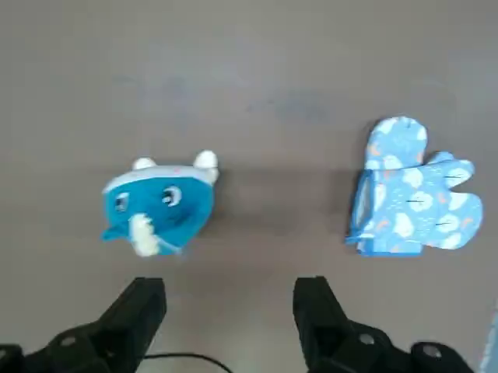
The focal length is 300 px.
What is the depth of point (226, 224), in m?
0.551
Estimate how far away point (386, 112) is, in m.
0.531
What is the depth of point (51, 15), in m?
0.446
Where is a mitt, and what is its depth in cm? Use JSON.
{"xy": [408, 191], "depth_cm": 52.3}
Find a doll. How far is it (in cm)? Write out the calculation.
Pixel: (159, 210)
Opposite edges: (103, 210), (214, 200)
Span in the image = sqrt((214 - 103)**2 + (210 - 200)**2) = 111 px
Real span ~ 13.9 cm
Distance = focal length * real span / span in the image = 300 * 13.9 / 111 = 37.6 cm
